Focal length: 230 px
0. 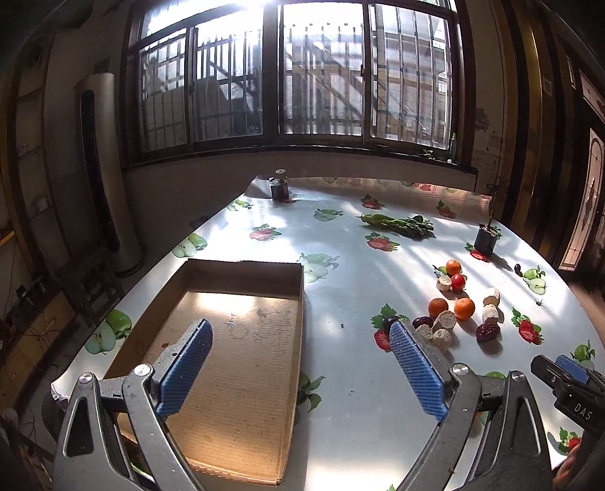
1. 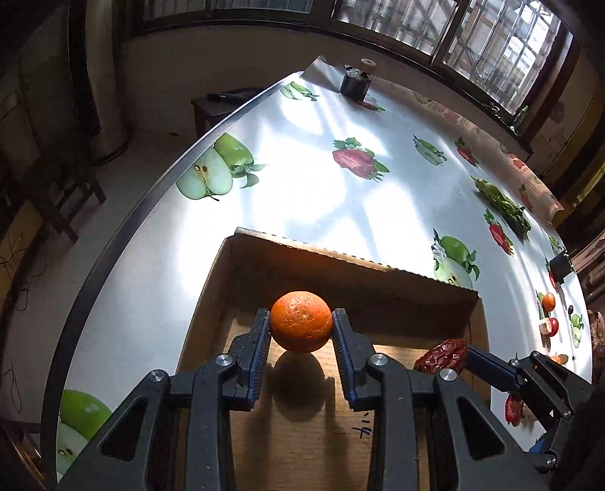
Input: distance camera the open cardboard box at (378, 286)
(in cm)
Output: 15.8
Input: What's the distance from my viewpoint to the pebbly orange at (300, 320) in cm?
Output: 10.5
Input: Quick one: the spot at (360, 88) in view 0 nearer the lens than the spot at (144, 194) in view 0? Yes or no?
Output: yes
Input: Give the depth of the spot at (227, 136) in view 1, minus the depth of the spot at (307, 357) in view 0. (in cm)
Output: -5.2
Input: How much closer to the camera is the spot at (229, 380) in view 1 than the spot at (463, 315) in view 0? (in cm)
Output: 20.7
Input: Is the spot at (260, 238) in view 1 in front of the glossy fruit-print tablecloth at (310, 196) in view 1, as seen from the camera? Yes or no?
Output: yes
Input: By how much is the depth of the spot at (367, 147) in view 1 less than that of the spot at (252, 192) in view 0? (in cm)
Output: 45.5
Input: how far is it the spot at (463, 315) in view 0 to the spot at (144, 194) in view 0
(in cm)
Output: 211.5
